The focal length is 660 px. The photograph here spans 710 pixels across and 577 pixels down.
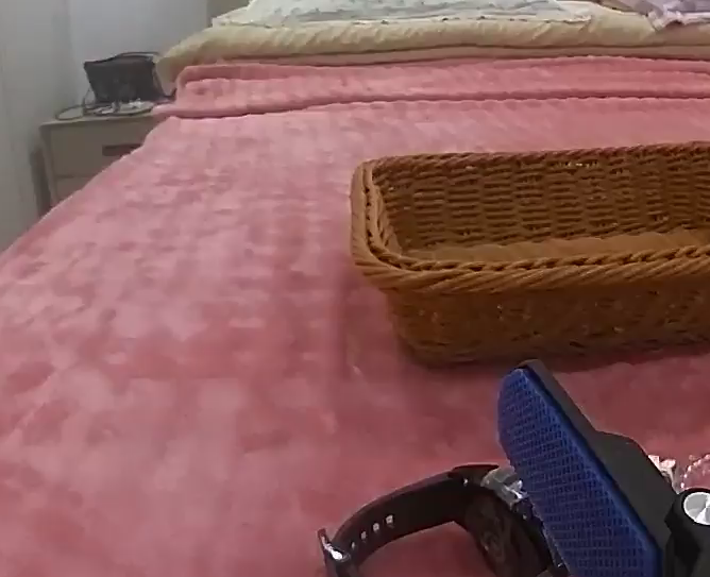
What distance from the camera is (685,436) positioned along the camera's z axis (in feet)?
0.81

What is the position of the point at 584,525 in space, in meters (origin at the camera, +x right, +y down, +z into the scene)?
(0.034, 0.034, 0.086)

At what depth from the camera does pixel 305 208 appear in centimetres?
53.4

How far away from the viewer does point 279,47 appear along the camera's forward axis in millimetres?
1164

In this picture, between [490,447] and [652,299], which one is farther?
[652,299]

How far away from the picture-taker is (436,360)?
311mm

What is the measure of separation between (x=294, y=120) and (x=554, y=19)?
2.069ft

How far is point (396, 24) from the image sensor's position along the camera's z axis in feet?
3.91

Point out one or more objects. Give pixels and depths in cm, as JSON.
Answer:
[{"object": "black watch", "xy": [436, 562], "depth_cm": 20.2}]

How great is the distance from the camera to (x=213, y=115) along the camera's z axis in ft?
3.21

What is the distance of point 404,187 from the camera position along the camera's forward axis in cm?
42.3

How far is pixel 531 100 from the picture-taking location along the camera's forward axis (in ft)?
3.19

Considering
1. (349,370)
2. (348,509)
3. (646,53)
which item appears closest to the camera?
(348,509)

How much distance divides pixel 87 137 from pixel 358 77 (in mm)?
928

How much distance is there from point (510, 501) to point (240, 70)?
1.10 meters

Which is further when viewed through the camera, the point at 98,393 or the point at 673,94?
the point at 673,94

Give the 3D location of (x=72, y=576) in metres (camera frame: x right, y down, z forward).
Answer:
(-0.088, 0.100, 0.189)

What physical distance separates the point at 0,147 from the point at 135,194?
1175 mm
